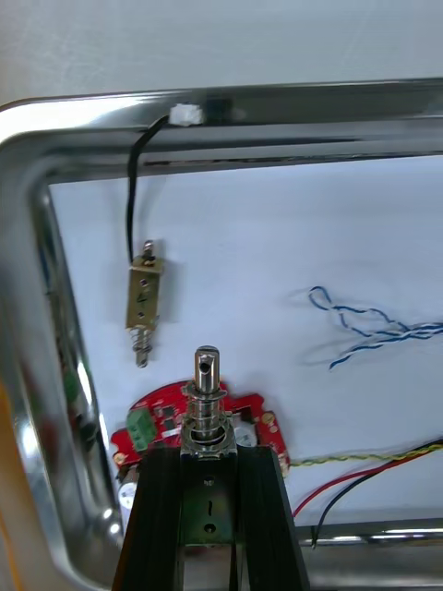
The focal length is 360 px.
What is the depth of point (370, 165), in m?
0.152
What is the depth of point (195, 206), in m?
0.157
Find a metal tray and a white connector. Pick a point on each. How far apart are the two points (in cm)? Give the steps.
Metal tray: pixel (277, 99), depth ≈ 11.7 cm
White connector: pixel (187, 114), depth ≈ 11.9 cm
Offset across the image ≈ 3.0 cm
Depth offset = 11.9 - 11.7 = 0.2 cm
Distance = sqrt(offset across the image^2 + depth offset^2) = sqrt(3.0^2 + 0.2^2) = 3.0 cm
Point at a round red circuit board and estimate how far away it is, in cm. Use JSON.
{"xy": [152, 426], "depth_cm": 18.7}
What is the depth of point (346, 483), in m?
0.208
